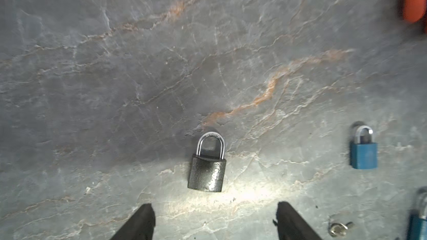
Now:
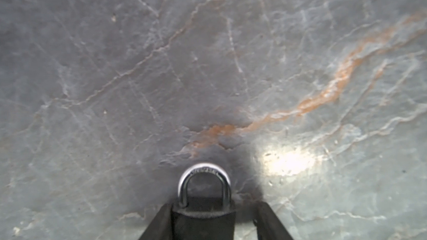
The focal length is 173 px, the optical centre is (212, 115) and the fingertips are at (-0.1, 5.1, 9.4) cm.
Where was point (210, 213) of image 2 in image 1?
[213, 159]
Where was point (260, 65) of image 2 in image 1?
[234, 82]
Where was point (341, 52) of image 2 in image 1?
[268, 76]
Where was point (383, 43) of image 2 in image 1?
[285, 72]
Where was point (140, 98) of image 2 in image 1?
[177, 99]
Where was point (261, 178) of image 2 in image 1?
[240, 141]
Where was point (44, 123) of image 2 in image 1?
[122, 115]
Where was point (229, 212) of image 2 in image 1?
[223, 160]
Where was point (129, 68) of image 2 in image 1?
[172, 84]
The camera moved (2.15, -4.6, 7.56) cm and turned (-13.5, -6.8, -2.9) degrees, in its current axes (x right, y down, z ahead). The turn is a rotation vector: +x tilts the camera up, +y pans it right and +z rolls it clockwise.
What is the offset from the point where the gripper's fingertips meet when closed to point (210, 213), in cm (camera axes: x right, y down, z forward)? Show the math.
In image 1: (213, 159)
Lens distortion: small
Corrected for the turn = (213, 159) rotated by (13.5, 6.8, 2.9) degrees = (232, 118)
Shift in y = 118 - 213 = -95 px
Pixels from centre = 118 - 115 = 3 px
Depth = (focal length × move down - pixels from centre × move ahead) / shift = (173 × (-4.6) - 3 × 7.56) / (-95) = (-795.8 - 22.68) / (-95) = -818.48 / (-95) = 8.6 cm
Right of the camera ≈ -0.1 cm
Down from the camera ≈ 4.6 cm
From the fingertips = (right, down, depth) - fingertips = (-0.1, 4.6, 8.6) - (-0.1, 5.1, 9.4) = (0.0, -0.5, -0.8) cm
Is that point where the fingertips would close? yes
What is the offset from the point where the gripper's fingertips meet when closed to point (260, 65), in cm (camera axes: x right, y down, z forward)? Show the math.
In image 1: (234, 82)
Lens distortion: small
Corrected for the turn = (234, 82) rotated by (13.5, 6.8, 2.9) degrees = (261, 37)
Shift in y = 37 - 65 = -28 px
Pixels from centre = 37 - 115 = -78 px
Depth = (focal length × move down - pixels from centre × move ahead) / shift = (173 × (-4.6) - (-78) × 7.56) / (-28) = (-795.8 - (-589.68)) / (-28) = -206.12 / (-28) = 7.4 cm
Right of the camera = (x - centre x) × depth / focal length = (260 - 212) × 7.4 / 173 = 2.1 cm
Down from the camera = (y - centre y) × depth / focal length = (65 - 115) × 7.4 / 173 = -2.1 cm
From the fingertips = (right, down, depth) - fingertips = (2.1, -2.1, 7.4) - (-0.1, 5.1, 9.4) = (2.2, -7.2, -2.0) cm
Is that point where the fingertips would close? no
